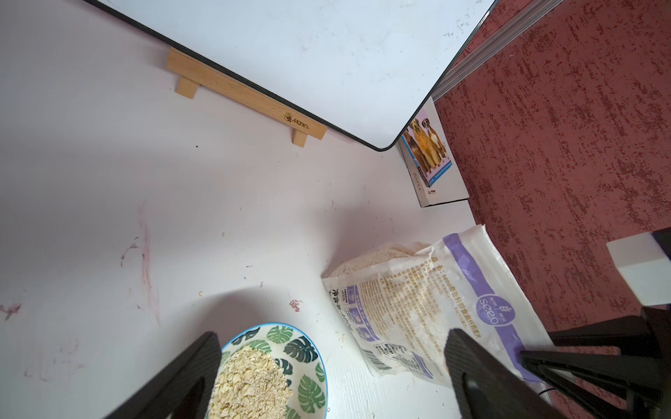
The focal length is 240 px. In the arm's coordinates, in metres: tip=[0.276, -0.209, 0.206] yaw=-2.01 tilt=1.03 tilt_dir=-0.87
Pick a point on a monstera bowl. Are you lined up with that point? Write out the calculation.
Monstera bowl: pixel (278, 339)
Going straight down, the gripper lands at: (238, 331)
Gap right in the picture ≈ 0.045 m
Gap up in the picture ≈ -0.008 m
Picture right, in the arm's axes = (cos(yaw), sin(yaw)) = (cos(-2.01), sin(-2.01)) = (-0.425, -0.905)
Picture up, in the arm's axes = (-sin(yaw), cos(yaw)) = (0.905, -0.425)
Move = gap right × picture right + gap up × picture up = 0.045 × (-0.425, -0.905) + (-0.008) × (0.905, -0.425) = (-0.026, -0.037) m
Goal = tip + move = (0.276, -0.209) + (-0.026, -0.037) = (0.250, -0.246) m
Length of the move = √((-0.026)² + (-0.037)²) = 0.045 m
Lined up (within 0.02 m)? 0.045 ≥ 0.02, so no
